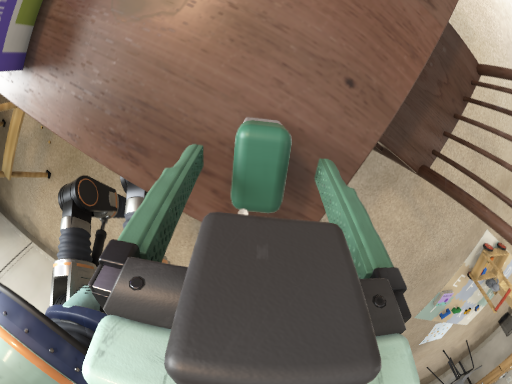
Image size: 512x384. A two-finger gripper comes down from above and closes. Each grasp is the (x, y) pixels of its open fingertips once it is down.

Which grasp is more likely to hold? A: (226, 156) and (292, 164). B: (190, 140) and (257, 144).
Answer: A

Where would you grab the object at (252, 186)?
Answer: [[220, 157], [298, 163]]

